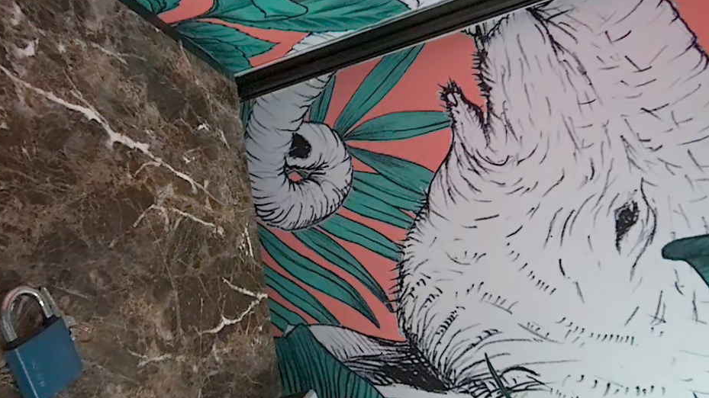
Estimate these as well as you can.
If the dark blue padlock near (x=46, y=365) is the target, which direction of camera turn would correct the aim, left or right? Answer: left
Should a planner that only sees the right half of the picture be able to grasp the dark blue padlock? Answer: no
